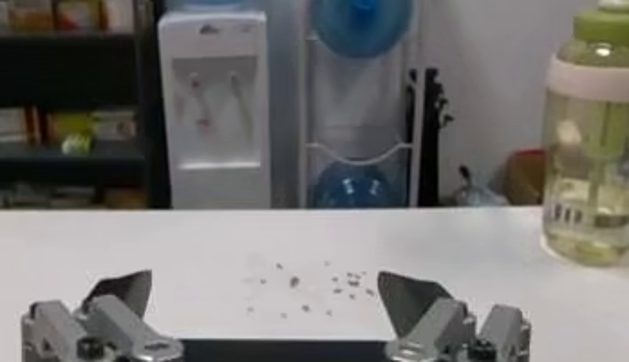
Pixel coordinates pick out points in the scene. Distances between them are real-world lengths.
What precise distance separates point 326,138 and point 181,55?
0.69 m

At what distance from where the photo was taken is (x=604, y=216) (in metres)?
0.57

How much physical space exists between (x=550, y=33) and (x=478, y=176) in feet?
1.76

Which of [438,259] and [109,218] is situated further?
[109,218]

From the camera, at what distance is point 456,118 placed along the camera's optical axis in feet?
6.98

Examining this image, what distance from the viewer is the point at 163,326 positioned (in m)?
0.49

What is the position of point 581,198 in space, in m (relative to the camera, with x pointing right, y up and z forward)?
(0.240, -0.014, 0.576)

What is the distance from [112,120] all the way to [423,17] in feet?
3.39

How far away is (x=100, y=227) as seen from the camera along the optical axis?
2.147ft

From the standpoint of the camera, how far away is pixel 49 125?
6.280 ft

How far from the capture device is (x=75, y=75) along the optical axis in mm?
1942

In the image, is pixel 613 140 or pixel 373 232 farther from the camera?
pixel 373 232

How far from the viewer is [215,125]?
1.70 metres

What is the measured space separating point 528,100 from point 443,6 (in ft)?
1.47

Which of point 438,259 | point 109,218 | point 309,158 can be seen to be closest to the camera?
point 438,259

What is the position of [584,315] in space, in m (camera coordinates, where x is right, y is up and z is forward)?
(0.220, -0.110, 0.528)

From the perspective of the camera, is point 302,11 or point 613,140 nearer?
point 613,140

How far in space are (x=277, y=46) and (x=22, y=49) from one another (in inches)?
34.51

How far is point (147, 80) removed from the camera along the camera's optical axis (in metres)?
1.79

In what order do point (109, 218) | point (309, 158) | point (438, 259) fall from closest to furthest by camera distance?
point (438, 259)
point (109, 218)
point (309, 158)

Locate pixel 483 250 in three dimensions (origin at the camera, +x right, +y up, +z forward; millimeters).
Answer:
(165, -68, 621)

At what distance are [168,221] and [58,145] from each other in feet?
4.50

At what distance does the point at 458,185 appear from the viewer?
2167 millimetres
